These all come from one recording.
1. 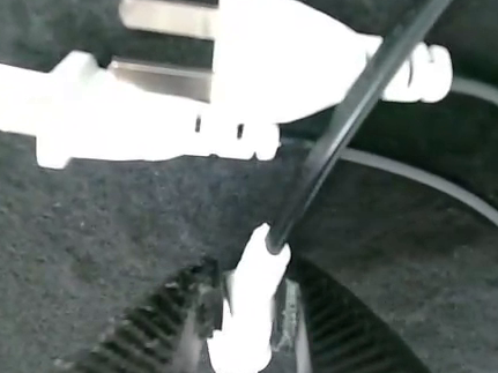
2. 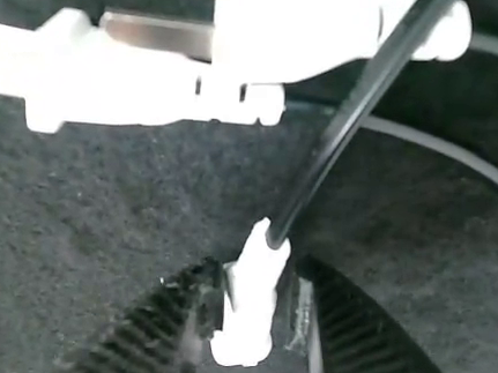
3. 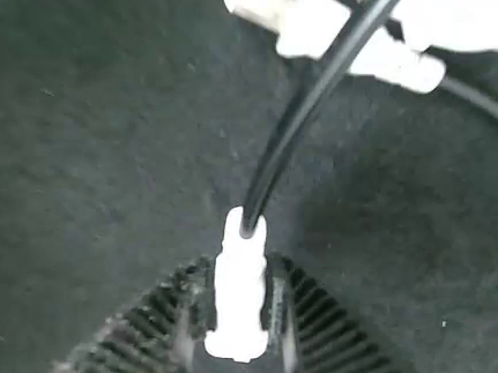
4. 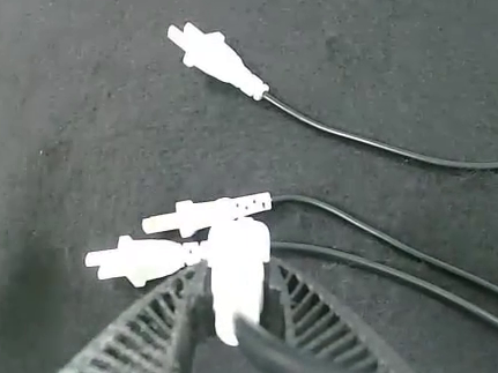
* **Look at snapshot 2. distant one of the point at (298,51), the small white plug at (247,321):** the small white plug at (247,321)
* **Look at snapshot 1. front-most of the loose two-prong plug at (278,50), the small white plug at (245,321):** the loose two-prong plug
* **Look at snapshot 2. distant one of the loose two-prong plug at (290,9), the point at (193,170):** the point at (193,170)
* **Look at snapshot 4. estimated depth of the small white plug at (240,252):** 12 cm
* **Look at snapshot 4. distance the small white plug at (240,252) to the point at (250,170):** 11 cm
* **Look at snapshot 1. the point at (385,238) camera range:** 12 cm
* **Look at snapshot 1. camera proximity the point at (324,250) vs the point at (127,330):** the point at (127,330)
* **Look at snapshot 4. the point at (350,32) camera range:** 24 cm
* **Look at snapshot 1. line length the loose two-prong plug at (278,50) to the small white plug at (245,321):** 6 cm
